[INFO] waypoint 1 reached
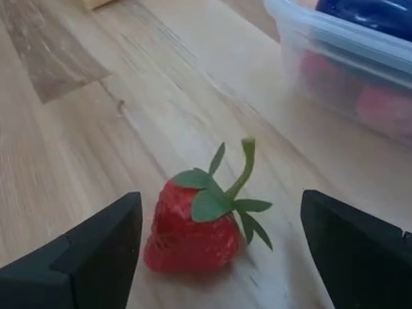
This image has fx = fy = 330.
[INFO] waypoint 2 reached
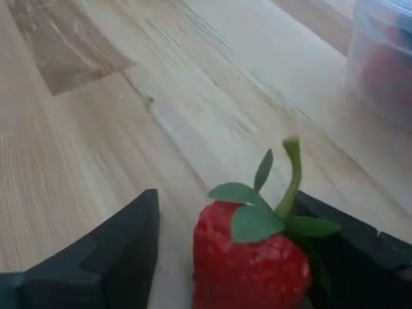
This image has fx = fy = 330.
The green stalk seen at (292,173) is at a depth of ninety-five millimetres.
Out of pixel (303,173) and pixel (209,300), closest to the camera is pixel (209,300).
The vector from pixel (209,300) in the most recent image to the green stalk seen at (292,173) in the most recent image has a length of forty-one millimetres.
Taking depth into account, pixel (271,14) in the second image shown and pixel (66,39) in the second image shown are eighty-nine millimetres apart.
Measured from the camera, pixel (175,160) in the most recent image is one hundred three millimetres away.
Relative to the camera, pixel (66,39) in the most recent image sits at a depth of one hundred thirty millimetres.
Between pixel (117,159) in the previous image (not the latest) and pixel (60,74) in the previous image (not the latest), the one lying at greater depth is pixel (60,74) in the previous image (not the latest).
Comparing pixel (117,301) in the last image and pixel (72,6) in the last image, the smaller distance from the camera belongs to pixel (117,301) in the last image.
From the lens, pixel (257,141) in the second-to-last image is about one hundred fifty-two millimetres away.
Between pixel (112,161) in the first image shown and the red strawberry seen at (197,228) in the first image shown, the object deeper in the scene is pixel (112,161) in the first image shown.
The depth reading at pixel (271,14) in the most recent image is one hundred forty-six millimetres.
